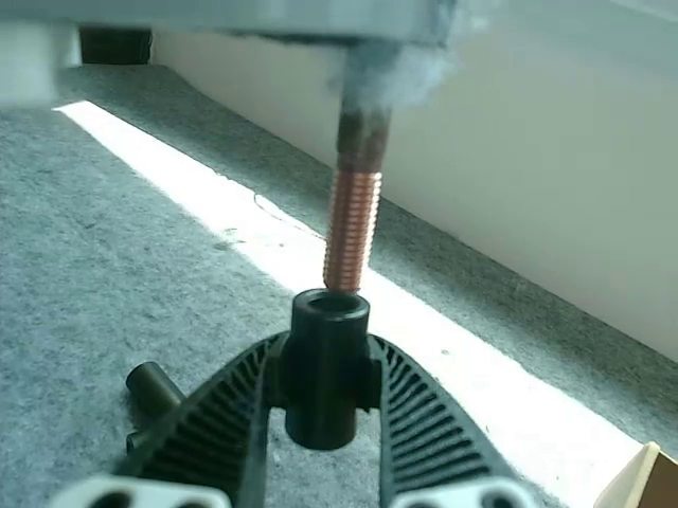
Estimate how far from the lens pixel (84, 466) is. approx. 210 mm
Distance, pixel (84, 466) to the sleeve at (329, 313)? approx. 172 mm
which one is more distant the sleeve at (329, 313) or pixel (9, 121) pixel (9, 121)
Measure pixel (194, 439) to pixel (570, 61), straight line. approx. 429 mm
Between pixel (9, 121) and pixel (286, 447), what's the distance? approx. 420 mm
Please report the distance between the lens and pixel (396, 165). approx. 523 mm
Of pixel (570, 61) and pixel (172, 387), which is a longer way from the camera? pixel (570, 61)
